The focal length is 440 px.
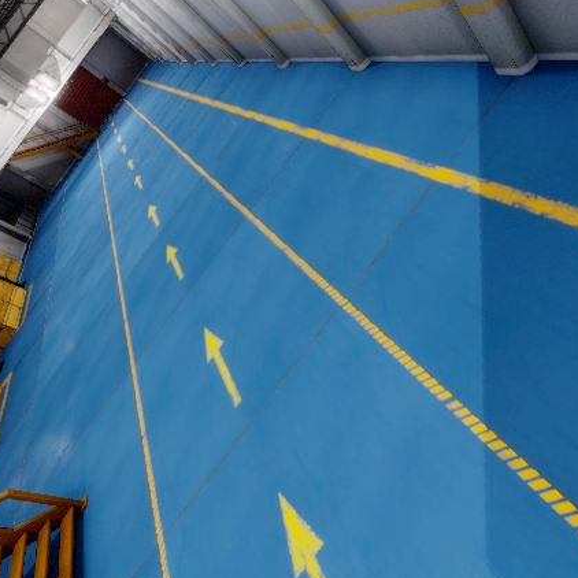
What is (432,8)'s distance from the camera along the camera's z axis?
18.0ft

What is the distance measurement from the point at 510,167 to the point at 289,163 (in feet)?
16.0

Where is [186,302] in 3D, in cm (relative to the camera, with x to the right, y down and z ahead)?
(-200, 22, 904)

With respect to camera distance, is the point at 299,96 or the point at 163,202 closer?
the point at 299,96

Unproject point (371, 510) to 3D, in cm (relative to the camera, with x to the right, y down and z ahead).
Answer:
(77, 198, 407)

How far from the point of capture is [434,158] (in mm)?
5543

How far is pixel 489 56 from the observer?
5.15 metres

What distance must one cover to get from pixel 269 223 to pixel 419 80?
3552 millimetres

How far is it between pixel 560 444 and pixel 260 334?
4.25m

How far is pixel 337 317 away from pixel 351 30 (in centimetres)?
549

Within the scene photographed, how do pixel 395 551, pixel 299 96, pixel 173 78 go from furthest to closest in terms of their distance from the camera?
pixel 173 78
pixel 299 96
pixel 395 551

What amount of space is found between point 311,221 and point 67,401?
25.9ft

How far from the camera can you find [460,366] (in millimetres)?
4005

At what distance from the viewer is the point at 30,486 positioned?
10.3 m

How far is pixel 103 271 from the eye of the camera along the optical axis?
14.7 m

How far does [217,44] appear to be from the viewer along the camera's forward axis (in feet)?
47.5

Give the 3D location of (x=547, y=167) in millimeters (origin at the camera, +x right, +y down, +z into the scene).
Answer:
(2673, -1257, 4215)

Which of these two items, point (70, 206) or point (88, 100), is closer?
point (70, 206)

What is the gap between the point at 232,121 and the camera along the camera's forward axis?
12.7 meters

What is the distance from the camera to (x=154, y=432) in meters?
7.57

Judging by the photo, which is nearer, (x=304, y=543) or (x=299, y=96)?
(x=304, y=543)

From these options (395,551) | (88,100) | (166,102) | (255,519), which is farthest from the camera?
(88,100)

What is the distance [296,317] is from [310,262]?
2.94 ft
